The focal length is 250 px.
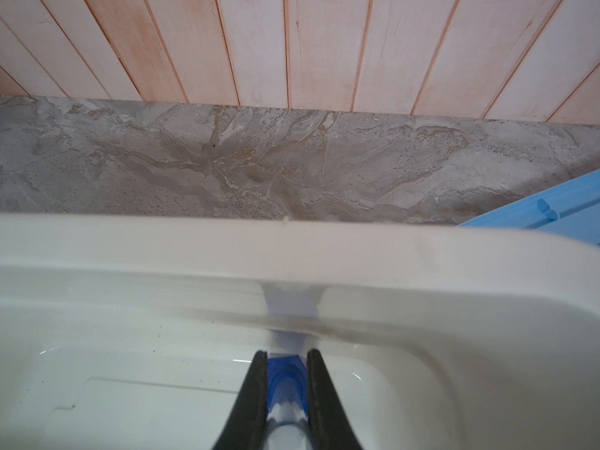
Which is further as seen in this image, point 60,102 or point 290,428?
point 60,102

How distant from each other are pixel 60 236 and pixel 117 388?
194 millimetres

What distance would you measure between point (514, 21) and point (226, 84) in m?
0.283

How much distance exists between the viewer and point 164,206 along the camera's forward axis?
0.260 meters

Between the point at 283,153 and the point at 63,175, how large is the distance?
0.263 m

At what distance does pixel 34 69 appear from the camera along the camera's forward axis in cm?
30.7

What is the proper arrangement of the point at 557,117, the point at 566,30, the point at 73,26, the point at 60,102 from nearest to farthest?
the point at 566,30 < the point at 73,26 < the point at 557,117 < the point at 60,102

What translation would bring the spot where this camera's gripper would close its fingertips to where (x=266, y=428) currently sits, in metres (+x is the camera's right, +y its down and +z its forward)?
(-0.001, -0.003, -0.034)

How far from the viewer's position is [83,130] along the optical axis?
311 mm

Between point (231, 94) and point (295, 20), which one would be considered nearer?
point (295, 20)

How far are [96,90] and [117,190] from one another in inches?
6.44

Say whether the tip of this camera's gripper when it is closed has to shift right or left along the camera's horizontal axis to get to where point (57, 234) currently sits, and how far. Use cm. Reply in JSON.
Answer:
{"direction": "left", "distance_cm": 5.3}

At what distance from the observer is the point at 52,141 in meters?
0.305

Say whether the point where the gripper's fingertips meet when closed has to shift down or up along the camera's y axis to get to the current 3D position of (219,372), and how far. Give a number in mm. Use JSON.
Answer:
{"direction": "down", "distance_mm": 58}

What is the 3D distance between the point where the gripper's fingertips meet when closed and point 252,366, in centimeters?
2.0

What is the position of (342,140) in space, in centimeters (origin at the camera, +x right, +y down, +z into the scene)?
(4.7, -9.2, 29.0)

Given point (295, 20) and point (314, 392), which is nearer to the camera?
point (314, 392)

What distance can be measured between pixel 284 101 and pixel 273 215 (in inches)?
5.75

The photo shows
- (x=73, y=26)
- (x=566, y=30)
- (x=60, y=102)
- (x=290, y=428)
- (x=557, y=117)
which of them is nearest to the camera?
(x=290, y=428)

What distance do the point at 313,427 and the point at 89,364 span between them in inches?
8.88

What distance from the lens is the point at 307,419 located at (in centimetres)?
7.1

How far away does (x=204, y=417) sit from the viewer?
181 mm

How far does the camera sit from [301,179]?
269mm

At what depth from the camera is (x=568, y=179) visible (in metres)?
0.261

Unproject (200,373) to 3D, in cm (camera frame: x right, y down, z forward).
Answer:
(-7.8, 10.8, 19.2)

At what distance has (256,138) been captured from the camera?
0.295 m

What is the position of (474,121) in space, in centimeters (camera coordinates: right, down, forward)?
(19.6, -11.0, 29.4)
